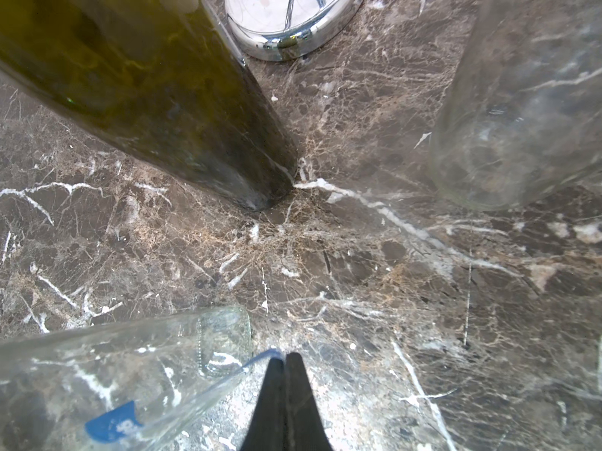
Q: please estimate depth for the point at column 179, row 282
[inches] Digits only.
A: 9
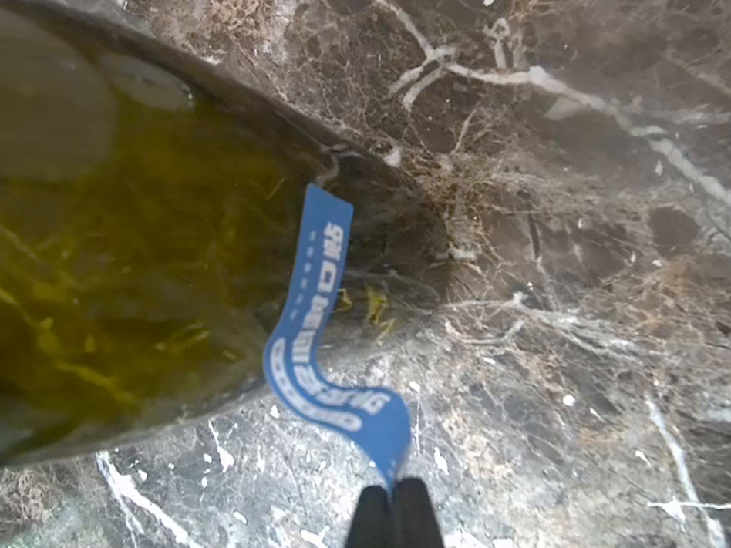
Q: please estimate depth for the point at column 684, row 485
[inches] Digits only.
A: 7
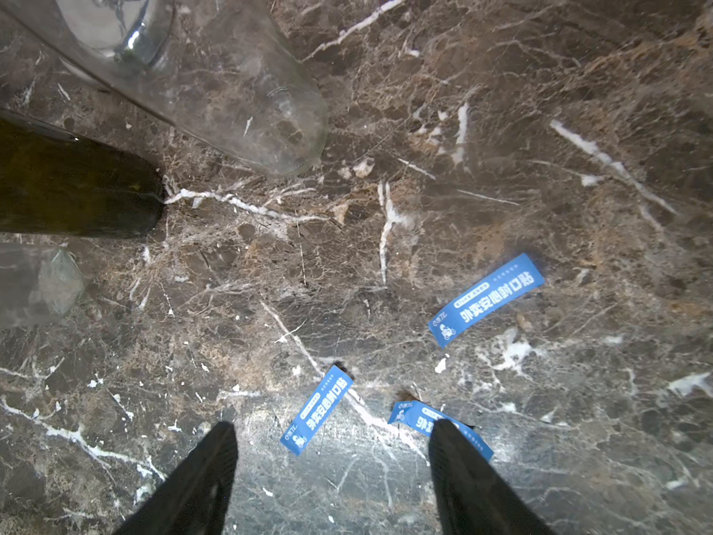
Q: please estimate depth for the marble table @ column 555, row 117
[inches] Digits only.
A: 8
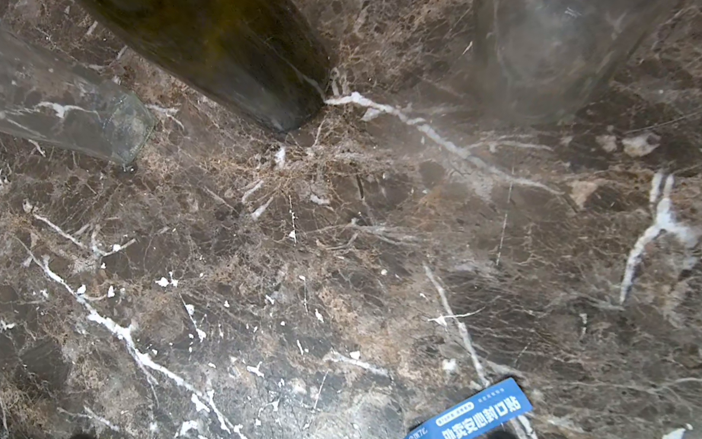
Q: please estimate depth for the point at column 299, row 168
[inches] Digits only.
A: 12
